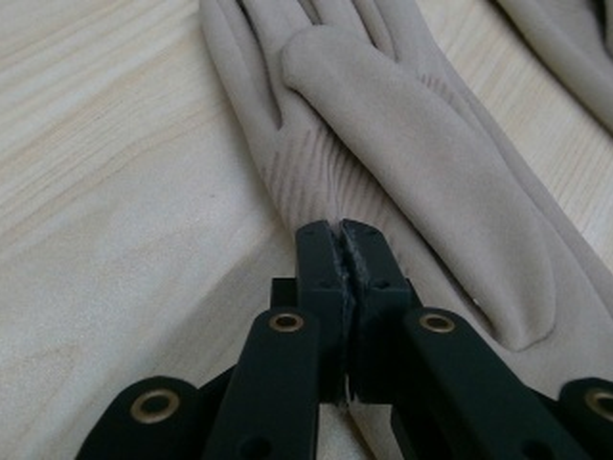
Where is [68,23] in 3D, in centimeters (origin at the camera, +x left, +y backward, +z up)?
(8.0, -13.6, 6.9)

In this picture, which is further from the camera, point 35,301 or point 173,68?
point 173,68

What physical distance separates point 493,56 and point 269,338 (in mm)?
155

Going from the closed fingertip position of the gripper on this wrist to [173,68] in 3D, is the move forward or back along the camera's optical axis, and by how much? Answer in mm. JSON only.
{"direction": "forward", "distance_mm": 23}

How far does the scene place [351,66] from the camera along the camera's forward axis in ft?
0.405

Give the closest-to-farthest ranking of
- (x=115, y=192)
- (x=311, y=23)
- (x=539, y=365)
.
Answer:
(x=539, y=365) < (x=115, y=192) < (x=311, y=23)

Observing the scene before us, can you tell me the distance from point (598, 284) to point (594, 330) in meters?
0.017

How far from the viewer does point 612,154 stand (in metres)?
0.157

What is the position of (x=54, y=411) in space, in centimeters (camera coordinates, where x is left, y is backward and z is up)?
(5.9, -9.5, -4.2)

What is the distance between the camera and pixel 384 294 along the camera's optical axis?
78 millimetres

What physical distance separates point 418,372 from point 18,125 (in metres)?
0.128

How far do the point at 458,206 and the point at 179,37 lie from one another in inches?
4.29

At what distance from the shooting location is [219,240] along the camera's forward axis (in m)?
0.118

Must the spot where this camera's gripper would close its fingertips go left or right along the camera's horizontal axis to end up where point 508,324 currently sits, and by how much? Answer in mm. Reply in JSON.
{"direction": "right", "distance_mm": 40}

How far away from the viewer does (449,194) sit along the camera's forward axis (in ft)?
0.349

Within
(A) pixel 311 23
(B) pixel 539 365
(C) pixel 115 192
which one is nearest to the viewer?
(B) pixel 539 365

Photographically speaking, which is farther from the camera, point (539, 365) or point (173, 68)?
point (173, 68)

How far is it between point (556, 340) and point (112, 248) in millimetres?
116

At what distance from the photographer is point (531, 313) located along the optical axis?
0.328 feet

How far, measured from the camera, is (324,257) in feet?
0.289

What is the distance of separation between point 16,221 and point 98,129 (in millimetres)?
35

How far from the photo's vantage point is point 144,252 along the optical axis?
0.113 metres

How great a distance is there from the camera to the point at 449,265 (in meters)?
0.104

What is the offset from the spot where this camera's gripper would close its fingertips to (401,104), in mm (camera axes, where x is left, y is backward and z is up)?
(-20, -6, 43)

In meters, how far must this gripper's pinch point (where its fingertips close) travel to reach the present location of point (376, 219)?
0.015

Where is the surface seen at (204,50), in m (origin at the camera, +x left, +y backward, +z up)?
(0.035, -0.140, 0.061)

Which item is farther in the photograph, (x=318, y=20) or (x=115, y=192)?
(x=318, y=20)
